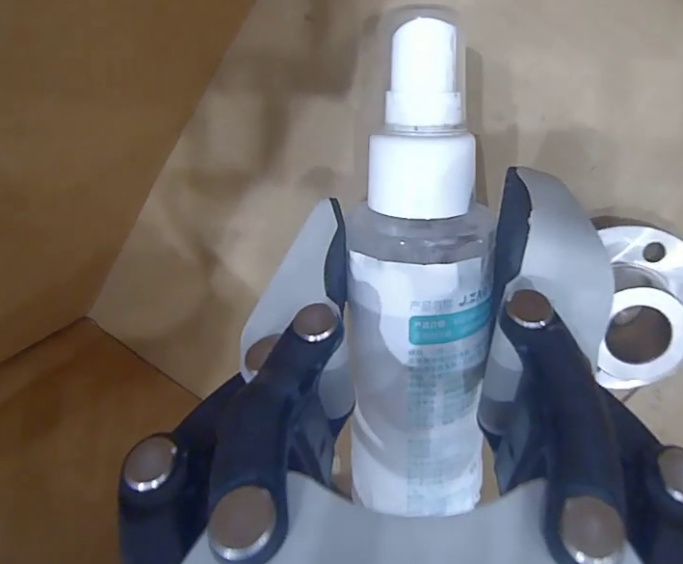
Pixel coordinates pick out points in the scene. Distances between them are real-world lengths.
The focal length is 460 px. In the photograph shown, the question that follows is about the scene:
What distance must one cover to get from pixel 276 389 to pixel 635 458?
58 millimetres

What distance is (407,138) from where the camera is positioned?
9.9cm

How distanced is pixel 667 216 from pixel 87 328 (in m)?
0.206

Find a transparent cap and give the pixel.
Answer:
(425, 67)

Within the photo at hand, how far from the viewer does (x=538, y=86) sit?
4.71 inches

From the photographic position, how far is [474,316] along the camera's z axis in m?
0.107

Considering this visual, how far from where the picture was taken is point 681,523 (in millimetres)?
59

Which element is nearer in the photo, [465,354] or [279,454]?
[279,454]

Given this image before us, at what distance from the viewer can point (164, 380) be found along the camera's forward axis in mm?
194

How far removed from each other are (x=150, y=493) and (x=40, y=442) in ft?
0.328

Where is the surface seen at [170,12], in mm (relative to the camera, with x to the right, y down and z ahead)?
(-42, -64, 110)

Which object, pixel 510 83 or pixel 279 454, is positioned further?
pixel 510 83

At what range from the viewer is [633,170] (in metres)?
0.120

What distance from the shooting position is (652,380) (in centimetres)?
13.6

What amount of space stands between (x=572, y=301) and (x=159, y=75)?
11.8 centimetres

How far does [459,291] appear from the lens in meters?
0.103

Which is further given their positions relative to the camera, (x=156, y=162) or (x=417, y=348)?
(x=156, y=162)

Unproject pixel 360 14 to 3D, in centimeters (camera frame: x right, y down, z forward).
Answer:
(0.3, -7.7, 12.7)
